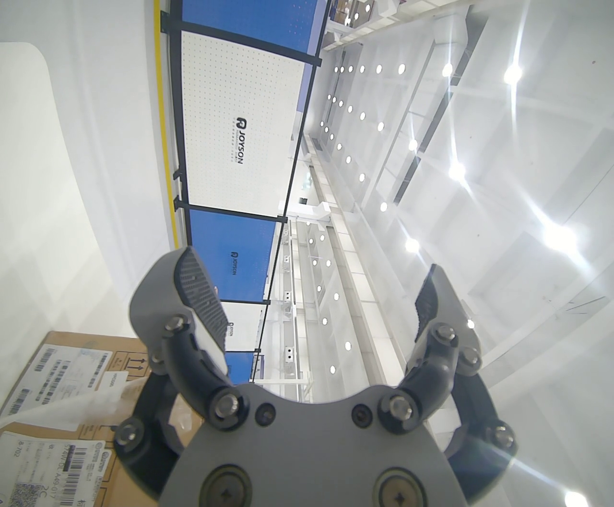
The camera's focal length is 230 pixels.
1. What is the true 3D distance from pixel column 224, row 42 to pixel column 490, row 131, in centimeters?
459.5 cm
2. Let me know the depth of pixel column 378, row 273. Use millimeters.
6371 mm
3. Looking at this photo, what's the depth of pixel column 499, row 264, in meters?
3.885 m
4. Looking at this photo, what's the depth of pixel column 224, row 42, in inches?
64.1 in
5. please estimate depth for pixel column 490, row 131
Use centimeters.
399.1 cm
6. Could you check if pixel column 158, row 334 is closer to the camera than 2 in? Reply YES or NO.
NO
